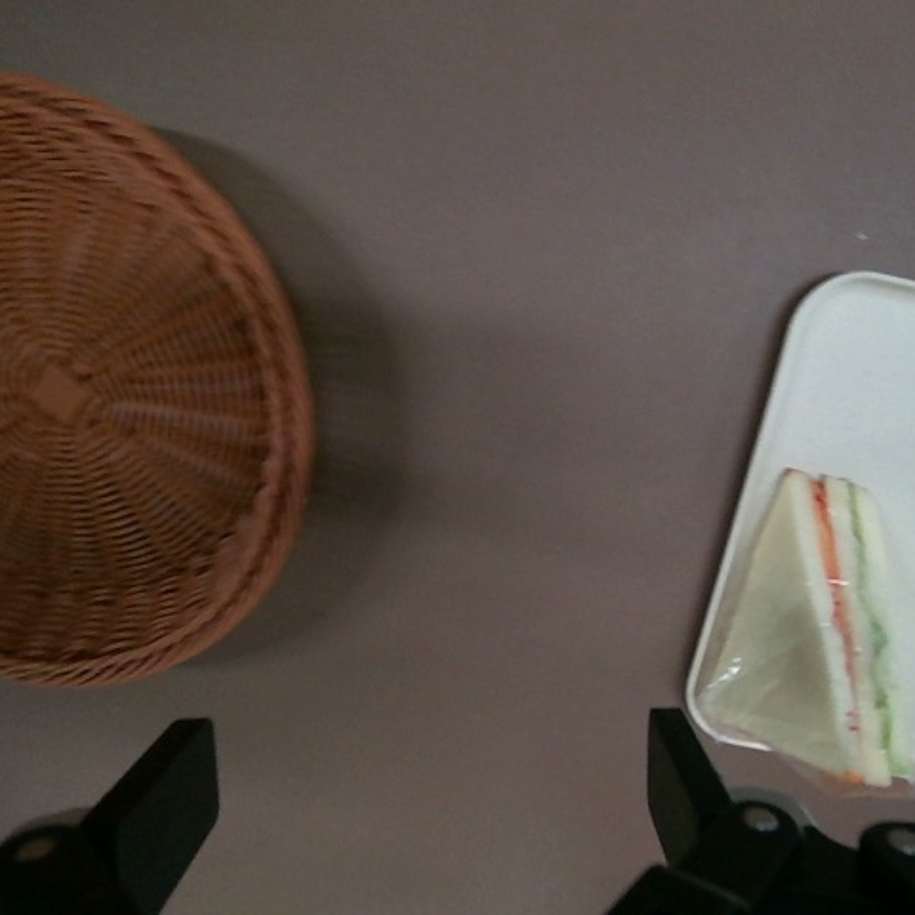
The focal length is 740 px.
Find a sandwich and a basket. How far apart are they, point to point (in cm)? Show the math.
Sandwich: at (799, 685), depth ≈ 35.3 cm
Basket: at (122, 433), depth ≈ 38.8 cm
Offset in the image plane ≈ 36.5 cm
Depth offset = 38.8 - 35.3 = 3.5 cm
Total distance = √(offset in the image plane² + depth offset²) = √(36.5² + 3.5²) = 36.7 cm
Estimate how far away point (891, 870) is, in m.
0.092
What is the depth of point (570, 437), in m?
0.393
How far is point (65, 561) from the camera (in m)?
0.409
